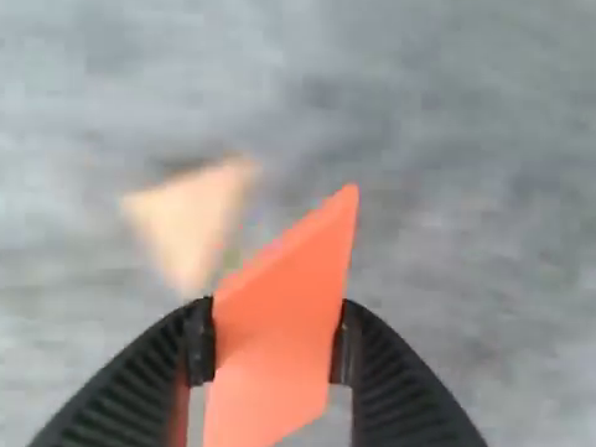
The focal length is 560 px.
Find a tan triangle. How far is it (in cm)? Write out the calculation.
Position in the image: (186, 221)
Endpoints: (183, 173), (220, 269)
Size in pixels = √((220 - 183)² + (269 - 173)²) = 103 px
Real size ≈ 2.9 cm
Distance = focal length × real size / size in pixels = 560 × 2.9 / 103 = 15.8 cm
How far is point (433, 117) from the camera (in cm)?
14.3
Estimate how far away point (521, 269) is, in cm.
16.2
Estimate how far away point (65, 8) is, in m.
0.133
